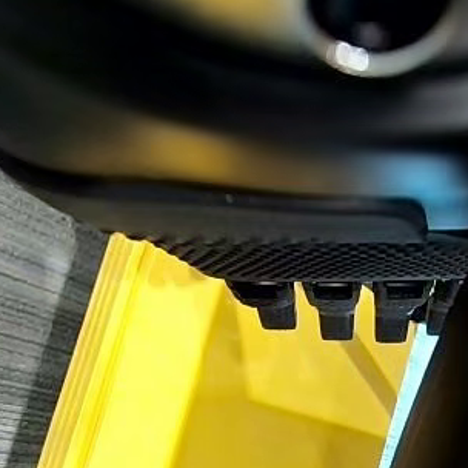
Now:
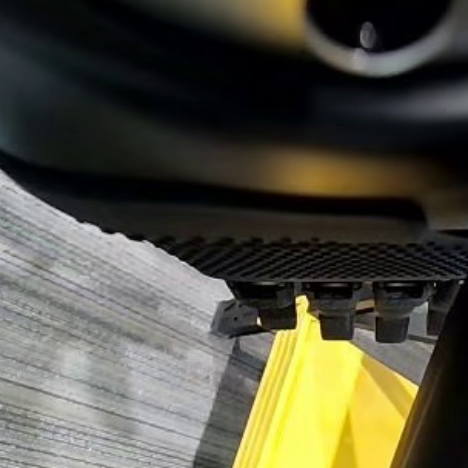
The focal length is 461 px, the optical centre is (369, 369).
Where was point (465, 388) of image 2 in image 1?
on the gripper
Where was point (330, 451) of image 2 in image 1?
[209, 309]
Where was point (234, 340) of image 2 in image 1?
hidden
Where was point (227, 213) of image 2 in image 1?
on the gripper
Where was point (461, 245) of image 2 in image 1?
on the gripper
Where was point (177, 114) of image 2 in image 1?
on the gripper
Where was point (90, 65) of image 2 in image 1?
on the gripper
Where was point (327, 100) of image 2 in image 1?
on the gripper
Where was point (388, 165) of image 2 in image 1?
on the gripper
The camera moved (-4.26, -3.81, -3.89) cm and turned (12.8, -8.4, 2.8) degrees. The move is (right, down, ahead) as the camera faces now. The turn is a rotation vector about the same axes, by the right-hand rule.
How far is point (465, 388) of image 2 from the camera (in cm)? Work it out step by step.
Same point in image 1: it moves with the camera, so can't triangulate
Estimated depth ≈ 6.2 cm
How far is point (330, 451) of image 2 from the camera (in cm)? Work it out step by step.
Same point in image 1: (209, 309)
Lens distortion: small
Without the rotation = (209, 309) rotated by (-12.8, 8.4, -2.8) degrees = (282, 419)
Disparity in x = 282 − 330 = -48 px
Pixels from centre = 282 − 369 = -87 px
Depth = (focal length × move right − pixels from centre × move ahead) / disparity = (461 × (-4.26) − (-87) × (-3.89)) / (-48) = (-1963.86 − 338.43) / (-48) = -2302.29 / (-48) = 48.0 cm
